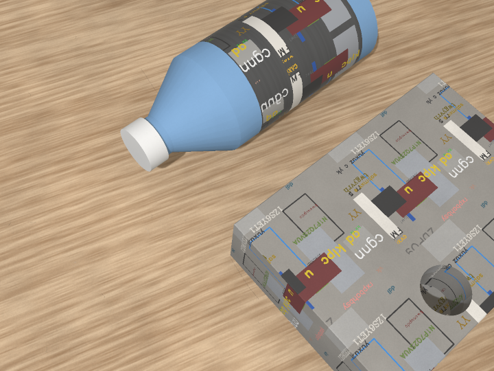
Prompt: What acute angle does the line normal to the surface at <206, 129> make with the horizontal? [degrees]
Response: 25°

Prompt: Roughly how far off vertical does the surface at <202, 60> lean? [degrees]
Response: 78°

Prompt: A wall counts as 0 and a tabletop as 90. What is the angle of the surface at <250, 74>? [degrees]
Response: 60°

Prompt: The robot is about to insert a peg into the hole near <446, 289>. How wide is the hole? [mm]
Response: 28 mm

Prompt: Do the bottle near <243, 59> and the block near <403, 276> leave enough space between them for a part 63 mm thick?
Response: No

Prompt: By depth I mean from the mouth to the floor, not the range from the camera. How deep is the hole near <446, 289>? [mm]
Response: 32 mm

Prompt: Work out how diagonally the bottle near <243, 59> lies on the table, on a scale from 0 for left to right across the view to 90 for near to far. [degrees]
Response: 41°

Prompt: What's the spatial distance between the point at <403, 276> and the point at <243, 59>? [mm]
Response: 153 mm

